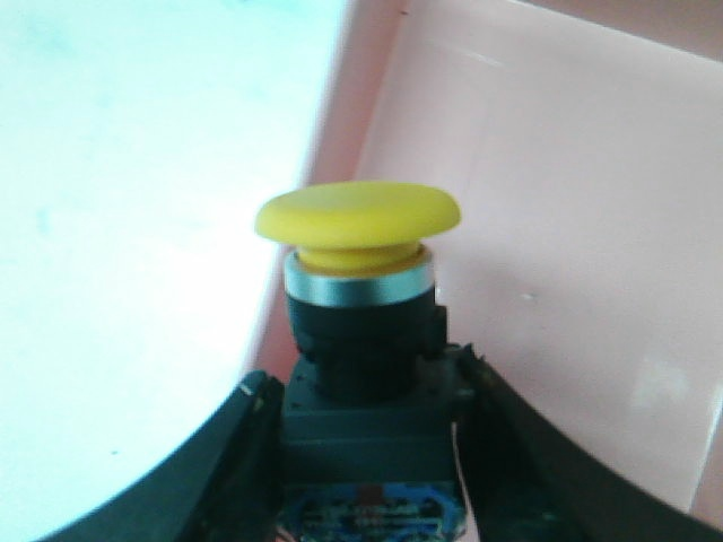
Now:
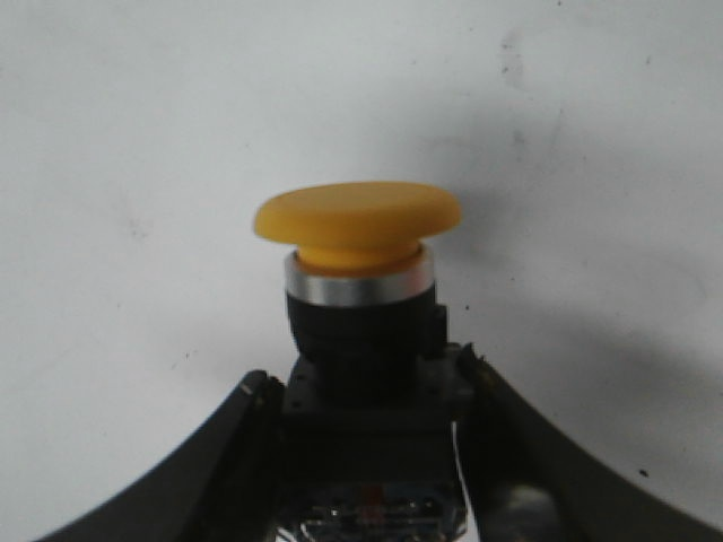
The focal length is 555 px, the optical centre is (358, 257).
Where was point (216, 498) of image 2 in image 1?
on the gripper
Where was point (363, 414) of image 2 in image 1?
moved
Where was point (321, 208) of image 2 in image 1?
moved
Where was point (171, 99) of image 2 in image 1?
out of view
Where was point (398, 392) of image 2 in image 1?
moved
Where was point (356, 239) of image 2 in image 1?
moved
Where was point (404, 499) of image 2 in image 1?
moved
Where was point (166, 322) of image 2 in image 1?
out of view
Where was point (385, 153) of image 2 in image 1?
out of view
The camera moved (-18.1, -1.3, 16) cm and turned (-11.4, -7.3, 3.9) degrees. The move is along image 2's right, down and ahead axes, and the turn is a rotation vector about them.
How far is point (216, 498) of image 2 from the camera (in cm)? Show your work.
Same point in image 1: it moves with the camera, so can't triangulate
Depth by eye ≈ 7.1 cm
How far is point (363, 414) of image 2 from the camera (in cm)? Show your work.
Same point in image 1: it moved, so can't triangulate
Depth by eye ≈ 9.7 cm
